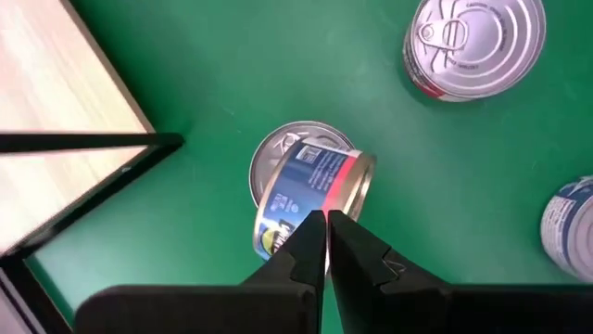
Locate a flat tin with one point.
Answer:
(279, 158)

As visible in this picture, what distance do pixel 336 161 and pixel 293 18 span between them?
0.153m

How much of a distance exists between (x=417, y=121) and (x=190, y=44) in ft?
0.658

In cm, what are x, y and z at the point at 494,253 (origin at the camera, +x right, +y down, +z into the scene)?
(16.2, 6.9, 24.6)

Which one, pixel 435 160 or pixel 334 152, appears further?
pixel 435 160

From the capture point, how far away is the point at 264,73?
0.251 metres

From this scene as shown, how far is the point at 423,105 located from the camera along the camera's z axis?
0.240 metres

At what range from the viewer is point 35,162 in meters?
0.231

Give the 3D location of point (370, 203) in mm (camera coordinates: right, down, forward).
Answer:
(60, 28, 253)

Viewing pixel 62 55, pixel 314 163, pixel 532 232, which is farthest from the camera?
pixel 532 232

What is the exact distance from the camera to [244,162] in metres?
0.261

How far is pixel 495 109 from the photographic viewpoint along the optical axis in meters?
0.234

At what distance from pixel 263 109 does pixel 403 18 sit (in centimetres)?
13.3

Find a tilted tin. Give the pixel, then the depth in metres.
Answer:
[312, 197], 0.144 metres

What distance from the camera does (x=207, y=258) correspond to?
0.275m

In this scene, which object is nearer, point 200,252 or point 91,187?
point 91,187

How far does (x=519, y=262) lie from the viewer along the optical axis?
244 mm

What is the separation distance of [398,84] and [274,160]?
0.117m

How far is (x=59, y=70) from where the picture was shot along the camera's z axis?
0.723ft
